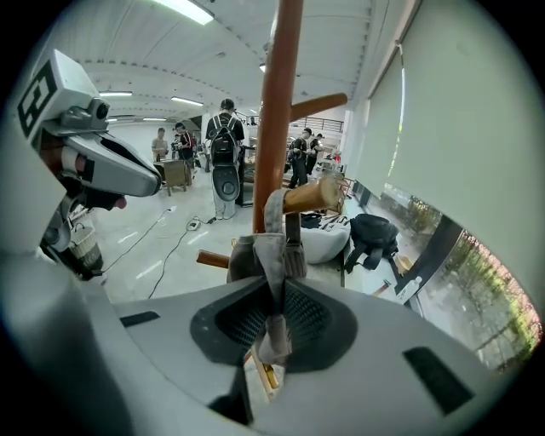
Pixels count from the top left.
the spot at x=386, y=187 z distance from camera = 108.8 cm.
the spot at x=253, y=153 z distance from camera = 213.2 cm.
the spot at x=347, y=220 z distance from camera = 122.2 cm.
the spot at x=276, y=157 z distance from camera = 12.8 cm.
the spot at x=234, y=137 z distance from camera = 141.8 cm.
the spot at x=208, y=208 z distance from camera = 212.8 cm.
